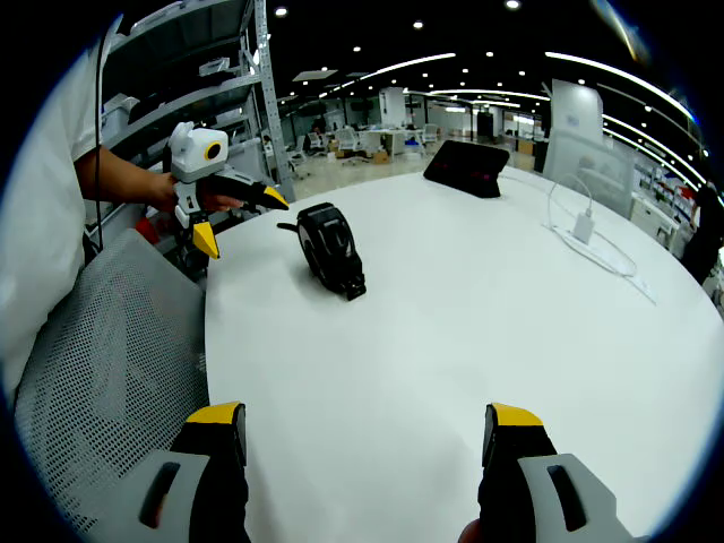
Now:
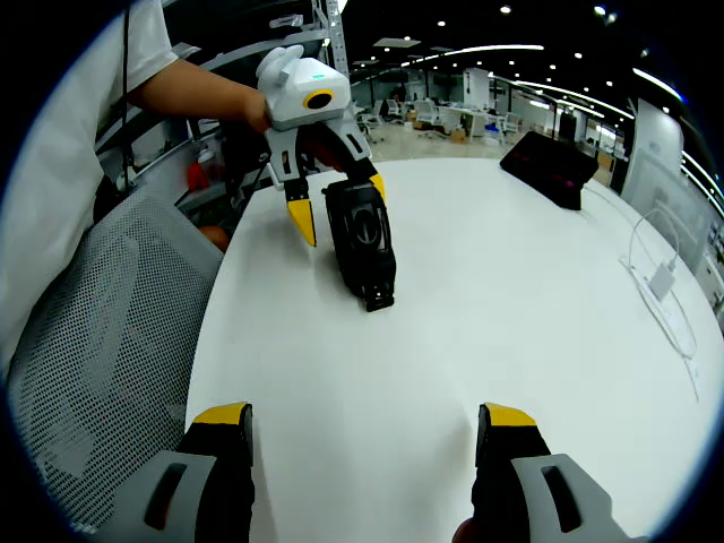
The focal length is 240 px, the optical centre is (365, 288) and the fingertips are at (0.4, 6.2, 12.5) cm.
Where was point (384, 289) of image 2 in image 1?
[357, 281]
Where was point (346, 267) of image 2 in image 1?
[325, 270]
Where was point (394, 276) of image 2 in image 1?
[361, 272]
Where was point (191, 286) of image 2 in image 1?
[181, 320]
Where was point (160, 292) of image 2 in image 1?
[155, 326]
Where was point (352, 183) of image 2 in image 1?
[320, 207]
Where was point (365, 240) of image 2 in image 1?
[339, 245]
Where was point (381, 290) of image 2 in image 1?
[355, 282]
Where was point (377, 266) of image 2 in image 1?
[349, 264]
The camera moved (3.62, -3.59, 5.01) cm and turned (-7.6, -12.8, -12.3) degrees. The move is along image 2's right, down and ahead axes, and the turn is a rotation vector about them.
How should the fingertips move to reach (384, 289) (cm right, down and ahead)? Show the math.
Same point in image 1: (357, 281)
Lens distortion: small
Without the rotation = (357, 281) rotated by (7.6, 12.8, 12.3) degrees = (416, 253)
Shift in y = 253 - 289 = -36 px
Pixels from centre = 253 - 288 = -35 px
Depth = (focal length * move down - pixels from centre * move ahead) / shift = (240 * (-3.59) - (-35) * 5.01) / (-36) = (-861.6 - (-175.35)) / (-36) = -686.25 / (-36) = 19.1 cm
Right of the camera = (x - centre x) * depth / focal length = (384 - 365) * 19.1 / 240 = 1.5 cm
Down from the camera = (y - centre y) * depth / focal length = (289 - 288) * 19.1 / 240 = 0.1 cm
Offset = (right, down, depth) - fingertips = (1.5, 0.1, 19.1) - (0.4, 6.2, 12.5) = (1.1, -6.1, 6.6) cm
Would the fingertips close on that exact spot? no
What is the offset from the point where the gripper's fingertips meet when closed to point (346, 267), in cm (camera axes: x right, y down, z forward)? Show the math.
Same point in image 1: (325, 270)
Lens distortion: small
Without the rotation = (325, 270) rotated by (7.6, 12.8, 12.3) degrees = (387, 235)
Shift in x = 387 - 346 = 41 px
Pixels from centre = 387 - 365 = 22 px
Depth = (focal length * move right - pixels from centre * move ahead) / shift = (240 * 3.62 - 22 * 5.01) / 41 = (868.8 - 110.22) / 41 = 758.58 / 41 = 18.5 cm
Right of the camera = (x - centre x) * depth / focal length = (346 - 365) * 18.5 / 240 = -1.5 cm
Down from the camera = (y - centre y) * depth / focal length = (267 - 288) * 18.5 / 240 = -1.6 cm
Offset = (right, down, depth) - fingertips = (-1.5, -1.6, 18.5) - (0.4, 6.2, 12.5) = (-1.9, -7.8, 6.0) cm
Would the fingertips close on that exact spot? no
